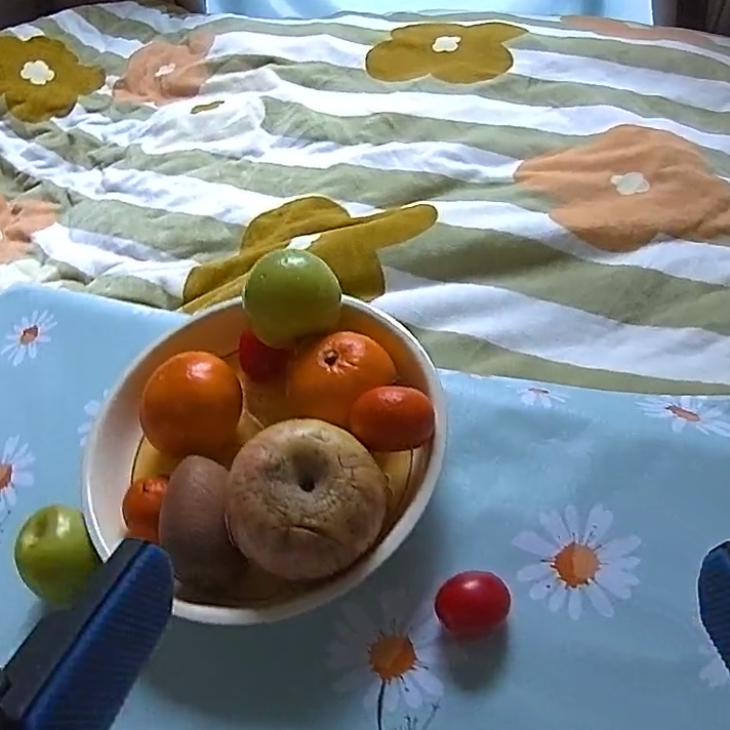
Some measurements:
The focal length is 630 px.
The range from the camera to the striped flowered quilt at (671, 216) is 27.3 inches.
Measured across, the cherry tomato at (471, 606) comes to 1.3 inches.
